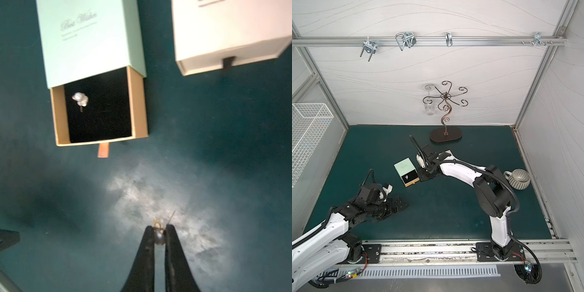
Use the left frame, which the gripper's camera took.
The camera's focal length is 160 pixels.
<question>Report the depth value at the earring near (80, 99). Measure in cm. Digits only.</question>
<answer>16.7</answer>
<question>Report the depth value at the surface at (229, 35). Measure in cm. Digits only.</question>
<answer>11.4</answer>
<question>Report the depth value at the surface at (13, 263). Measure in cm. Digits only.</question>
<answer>25.8</answer>
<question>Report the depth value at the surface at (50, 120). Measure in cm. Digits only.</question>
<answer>22.2</answer>
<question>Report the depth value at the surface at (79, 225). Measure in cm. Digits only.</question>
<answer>21.4</answer>
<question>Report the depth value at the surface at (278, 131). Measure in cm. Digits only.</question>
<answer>13.9</answer>
